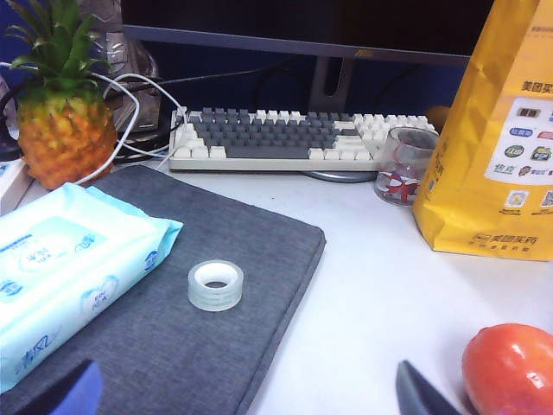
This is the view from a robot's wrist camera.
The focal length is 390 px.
**How far into the scene is point (426,314), counting from the camera in centimetres? No need to be exact. Just the number.**
38

**How far into the scene is point (62,94), counting from the camera in centimetres? No need to be exact. Just the number.**
42

**How far into the scene is point (373,156), counting from the camera in centimetres? No need to be exact. Just the number.**
59

